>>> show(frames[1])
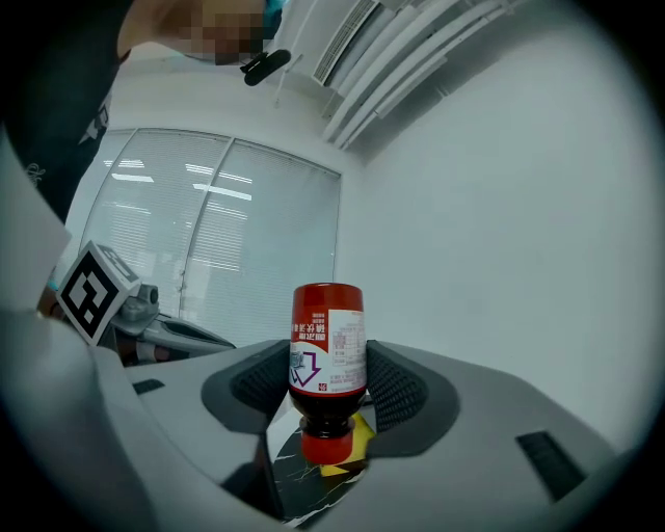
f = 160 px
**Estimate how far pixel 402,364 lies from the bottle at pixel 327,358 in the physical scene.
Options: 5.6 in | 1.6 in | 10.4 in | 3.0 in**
1.6 in

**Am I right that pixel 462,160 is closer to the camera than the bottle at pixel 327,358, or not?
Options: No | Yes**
No

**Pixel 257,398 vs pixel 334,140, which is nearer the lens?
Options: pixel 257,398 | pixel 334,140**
pixel 257,398

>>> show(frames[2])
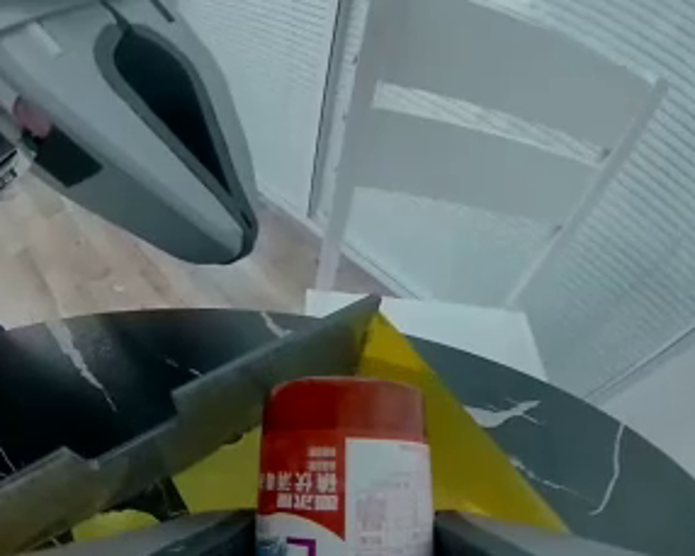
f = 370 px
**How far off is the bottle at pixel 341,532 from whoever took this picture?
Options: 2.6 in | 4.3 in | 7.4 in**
2.6 in

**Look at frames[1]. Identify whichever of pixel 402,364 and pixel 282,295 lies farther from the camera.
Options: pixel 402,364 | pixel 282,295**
pixel 282,295

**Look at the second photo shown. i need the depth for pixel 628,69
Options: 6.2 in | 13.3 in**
13.3 in

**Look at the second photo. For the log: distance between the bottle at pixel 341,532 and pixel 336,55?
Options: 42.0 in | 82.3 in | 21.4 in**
42.0 in

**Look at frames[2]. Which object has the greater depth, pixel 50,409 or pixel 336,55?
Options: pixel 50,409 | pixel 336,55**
pixel 336,55

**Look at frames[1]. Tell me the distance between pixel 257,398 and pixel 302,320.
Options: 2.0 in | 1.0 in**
2.0 in

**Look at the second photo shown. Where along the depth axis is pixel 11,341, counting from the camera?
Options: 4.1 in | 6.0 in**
6.0 in

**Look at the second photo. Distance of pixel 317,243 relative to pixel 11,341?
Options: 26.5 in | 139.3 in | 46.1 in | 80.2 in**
46.1 in

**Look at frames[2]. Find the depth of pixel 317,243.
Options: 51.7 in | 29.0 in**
51.7 in

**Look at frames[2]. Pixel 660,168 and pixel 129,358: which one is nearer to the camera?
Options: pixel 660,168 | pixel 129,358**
pixel 129,358

